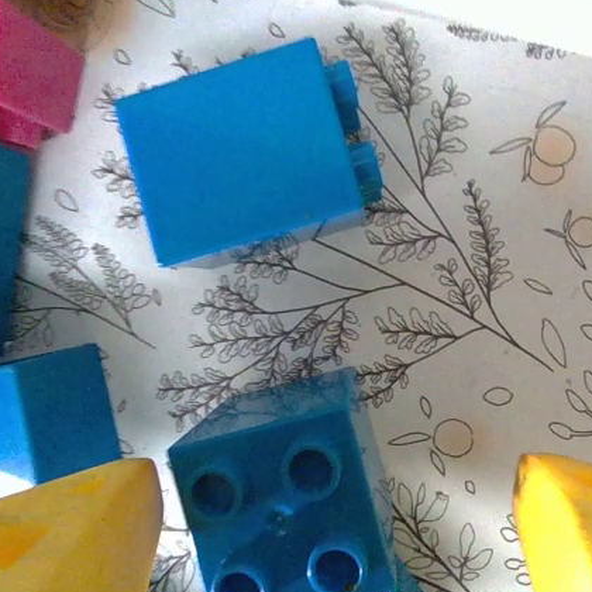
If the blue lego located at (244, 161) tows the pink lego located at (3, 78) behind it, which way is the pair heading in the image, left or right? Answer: right
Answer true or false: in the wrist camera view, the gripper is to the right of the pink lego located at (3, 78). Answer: true
